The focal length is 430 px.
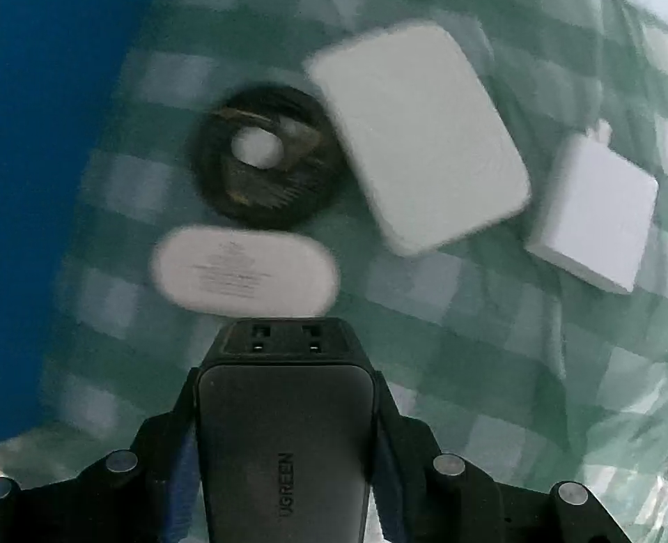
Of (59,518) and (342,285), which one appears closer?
(59,518)

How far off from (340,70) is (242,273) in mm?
95

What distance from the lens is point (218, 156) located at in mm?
176

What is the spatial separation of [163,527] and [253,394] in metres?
0.036

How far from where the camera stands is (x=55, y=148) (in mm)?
180

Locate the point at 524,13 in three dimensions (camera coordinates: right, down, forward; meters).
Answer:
(0.107, -0.139, 0.189)

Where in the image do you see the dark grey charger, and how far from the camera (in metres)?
[281, 452], 0.091 metres

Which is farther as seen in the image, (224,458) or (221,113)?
(221,113)

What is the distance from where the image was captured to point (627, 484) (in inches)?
7.02

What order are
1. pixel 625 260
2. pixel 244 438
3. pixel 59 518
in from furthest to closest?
pixel 625 260 → pixel 244 438 → pixel 59 518

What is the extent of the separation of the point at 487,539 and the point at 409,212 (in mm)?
129

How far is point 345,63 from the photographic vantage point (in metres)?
0.170

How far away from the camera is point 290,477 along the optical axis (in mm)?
91

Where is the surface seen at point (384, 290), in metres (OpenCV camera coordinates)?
(0.023, 0.008, 0.196)

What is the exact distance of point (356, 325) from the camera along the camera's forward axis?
0.197 meters

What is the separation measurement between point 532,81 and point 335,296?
0.486 ft

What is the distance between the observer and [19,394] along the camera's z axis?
0.196m

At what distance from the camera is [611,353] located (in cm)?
18.3
